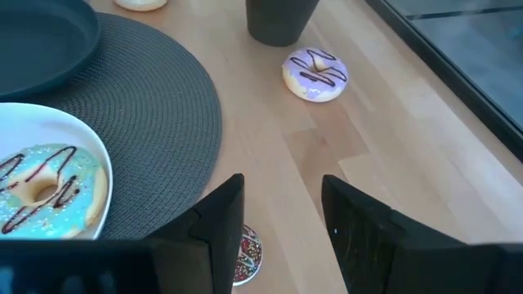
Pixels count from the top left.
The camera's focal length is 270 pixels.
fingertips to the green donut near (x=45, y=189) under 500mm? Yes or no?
Yes.
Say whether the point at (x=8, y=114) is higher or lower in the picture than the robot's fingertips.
In the picture, the point at (x=8, y=114) appears higher than the robot's fingertips.
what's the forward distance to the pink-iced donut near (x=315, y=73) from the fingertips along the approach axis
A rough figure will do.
About 24cm, forward only.
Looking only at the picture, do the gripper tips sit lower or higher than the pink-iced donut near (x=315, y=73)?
In the picture, the gripper tips appear lower than the pink-iced donut near (x=315, y=73).
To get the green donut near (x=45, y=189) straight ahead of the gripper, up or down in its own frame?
Move the gripper down.
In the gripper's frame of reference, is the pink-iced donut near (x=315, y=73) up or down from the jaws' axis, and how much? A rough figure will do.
Move the gripper 3cm up.
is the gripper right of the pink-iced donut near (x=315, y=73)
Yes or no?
No.
